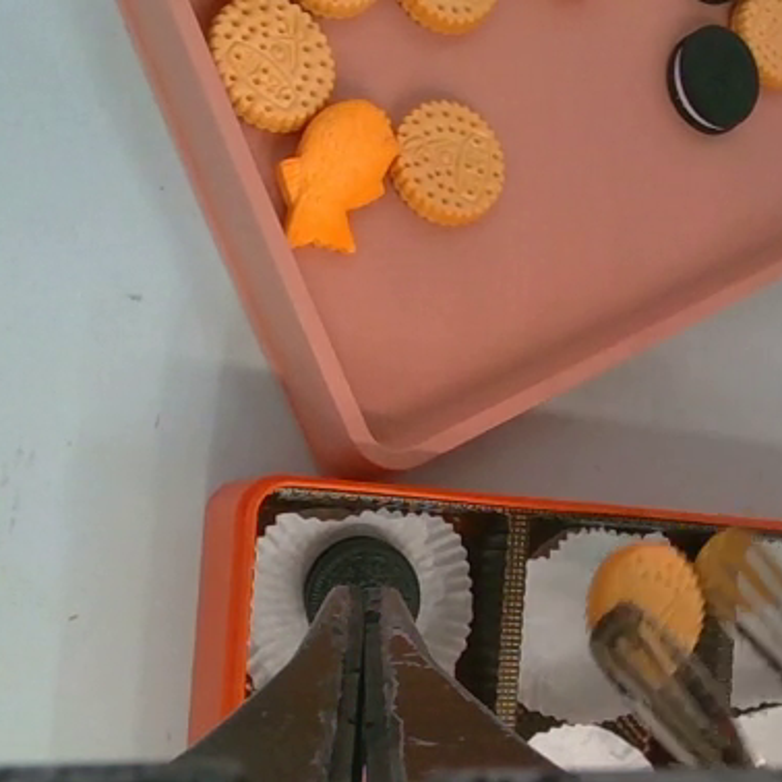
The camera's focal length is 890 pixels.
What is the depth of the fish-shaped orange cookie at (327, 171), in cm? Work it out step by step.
Actual size ≈ 3.4 cm
Edge pixels: (294, 155), (377, 196)
Apparent size = √((377 − 294)² + (196 − 155)²) = 93 px
Distance = focal length × actual size / apparent size = 890 × 3.4 / 93 = 32.5 cm
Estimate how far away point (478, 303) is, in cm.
36.7
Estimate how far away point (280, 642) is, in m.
0.332
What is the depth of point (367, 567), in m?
0.341
